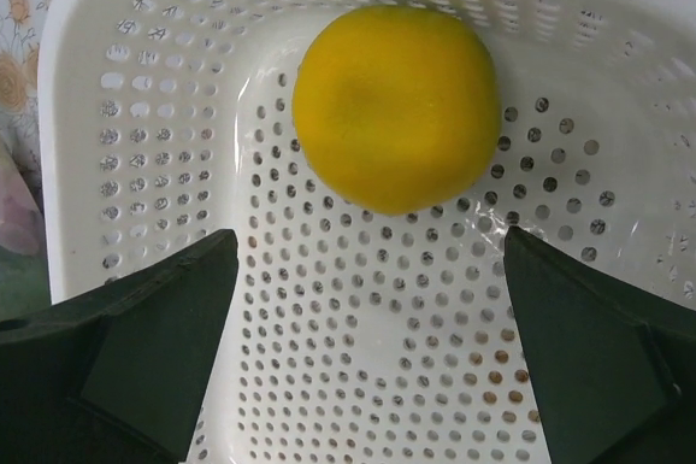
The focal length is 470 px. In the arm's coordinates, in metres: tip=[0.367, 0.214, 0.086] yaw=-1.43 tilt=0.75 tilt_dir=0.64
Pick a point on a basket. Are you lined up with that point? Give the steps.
Basket: at (370, 348)
Spot straight below the gripper: (397, 220)
Error right in the picture ≈ -0.033 m
Error up in the picture ≈ -0.087 m
Picture right, in the arm's axes = (cos(yaw), sin(yaw)) = (cos(-1.43), sin(-1.43)) = (0.140, -0.990)
Picture up, in the arm's axes = (-sin(yaw), cos(yaw)) = (0.990, 0.140)
Move = error right × picture right + error up × picture up = -0.033 × (0.140, -0.990) + (-0.087) × (0.990, 0.140) = (-0.091, 0.020) m
Goal = tip + move = (0.367, 0.214) + (-0.091, 0.020) = (0.276, 0.234) m
Length of the move = √((-0.091)² + 0.020²) = 0.093 m
Lined up (within 0.02 m)? 0.093 ≥ 0.02, so no
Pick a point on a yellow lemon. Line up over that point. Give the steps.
Yellow lemon: at (396, 105)
Spot straight below the gripper: (397, 220)
Error right in the picture ≈ 0.004 m
Error up in the picture ≈ 0.041 m
Picture right, in the arm's axes = (cos(yaw), sin(yaw)) = (cos(-1.43), sin(-1.43)) = (0.140, -0.990)
Picture up, in the arm's axes = (-sin(yaw), cos(yaw)) = (0.990, 0.140)
Move = error right × picture right + error up × picture up = 0.004 × (0.140, -0.990) + 0.041 × (0.990, 0.140) = (0.041, 0.002) m
Goal = tip + move = (0.367, 0.214) + (0.041, 0.002) = (0.408, 0.216) m
Length of the move = √(0.041² + 0.002²) = 0.041 m
Lined up already (within 0.02 m)? 0.041 ≥ 0.02, so no
